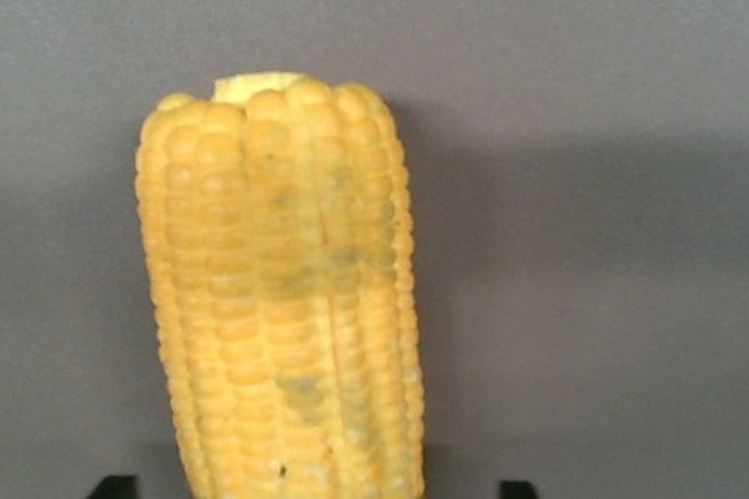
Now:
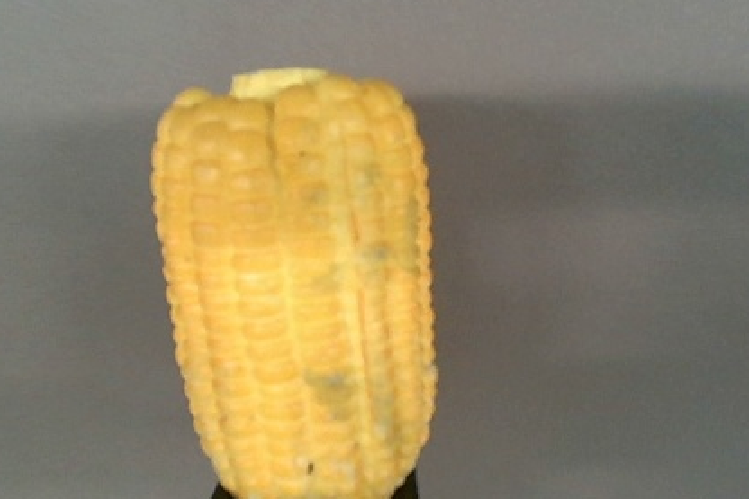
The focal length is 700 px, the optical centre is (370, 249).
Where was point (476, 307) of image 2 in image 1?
[433, 299]
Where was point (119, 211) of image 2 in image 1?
out of view
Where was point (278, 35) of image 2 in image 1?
out of view
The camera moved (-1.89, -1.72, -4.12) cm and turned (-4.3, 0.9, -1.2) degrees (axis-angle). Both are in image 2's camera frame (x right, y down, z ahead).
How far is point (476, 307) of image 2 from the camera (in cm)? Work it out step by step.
Same point in image 1: (433, 299)
Lens distortion: small
With the camera's turn undone = (433, 299) rotated by (4.3, -0.9, 1.2) degrees = (421, 248)
Shift in y = 248 − 307 = -59 px
Pixels from centre = 248 − 249 = -1 px
Depth = (focal length × move down − pixels from centre × move ahead) ÷ shift = (700 × (-1.72) − (-1) × (-4.12)) ÷ (-59) = (-1204 − 4.12) ÷ (-59) = -1208.12 ÷ (-59) = 20.5 cm
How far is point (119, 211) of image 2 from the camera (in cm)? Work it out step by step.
Same point in image 1: out of view, so can't triangulate
Depth ≈ 19.5 cm
